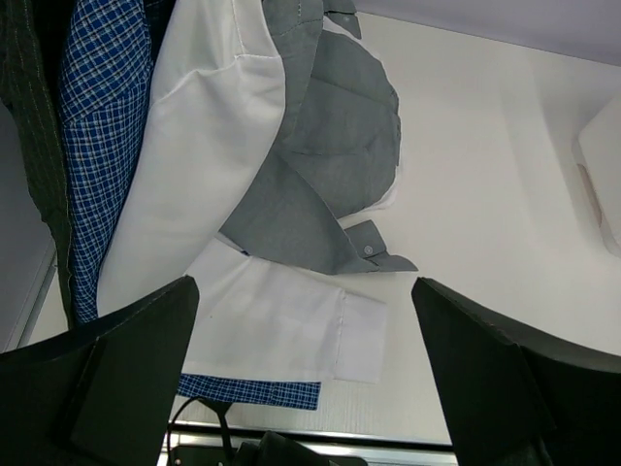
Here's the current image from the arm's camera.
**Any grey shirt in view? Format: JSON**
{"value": true}

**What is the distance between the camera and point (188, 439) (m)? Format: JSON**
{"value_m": 0.375}

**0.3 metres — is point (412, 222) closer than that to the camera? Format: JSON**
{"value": false}

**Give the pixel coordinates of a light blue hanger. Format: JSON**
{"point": null}

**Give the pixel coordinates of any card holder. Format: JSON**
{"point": null}

